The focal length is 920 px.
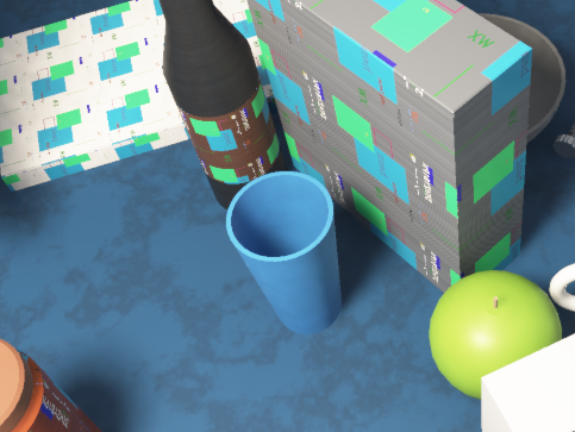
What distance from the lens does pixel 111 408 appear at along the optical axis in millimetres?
637

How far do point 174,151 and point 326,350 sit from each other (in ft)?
0.737

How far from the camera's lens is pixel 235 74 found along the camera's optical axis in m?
0.595

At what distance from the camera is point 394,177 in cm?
57.7

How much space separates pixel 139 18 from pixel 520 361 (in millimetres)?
487

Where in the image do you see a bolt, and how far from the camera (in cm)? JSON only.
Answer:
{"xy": [570, 141], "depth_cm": 67.1}

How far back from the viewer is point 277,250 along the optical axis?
2.067ft

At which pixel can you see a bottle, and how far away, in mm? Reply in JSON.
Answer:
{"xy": [211, 72], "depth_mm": 587}

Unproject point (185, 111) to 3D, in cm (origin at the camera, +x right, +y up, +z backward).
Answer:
(-6.8, 7.0, -62.1)

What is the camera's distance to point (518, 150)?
1.771 ft

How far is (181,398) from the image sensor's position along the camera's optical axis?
0.631 meters

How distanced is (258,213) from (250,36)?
24.4 centimetres

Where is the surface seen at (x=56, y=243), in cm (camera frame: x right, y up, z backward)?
(-17.8, -2.1, -72.5)

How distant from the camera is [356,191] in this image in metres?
0.648

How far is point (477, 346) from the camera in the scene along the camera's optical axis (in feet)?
1.763
